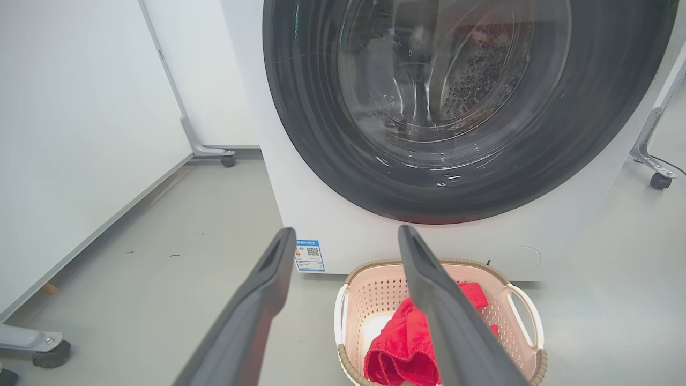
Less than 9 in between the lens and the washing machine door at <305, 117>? No
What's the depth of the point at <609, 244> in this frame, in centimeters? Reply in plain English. The point at <609, 244> sits 62.7 cm from the camera.
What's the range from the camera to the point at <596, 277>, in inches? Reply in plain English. Looking through the camera, the point at <596, 277> is about 21.8 in away.
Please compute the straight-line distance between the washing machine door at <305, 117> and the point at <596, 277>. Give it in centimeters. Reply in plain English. The Euclidean distance from the washing machine door at <305, 117> to the point at <596, 277> measures 69.4 cm.
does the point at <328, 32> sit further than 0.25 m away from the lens Yes
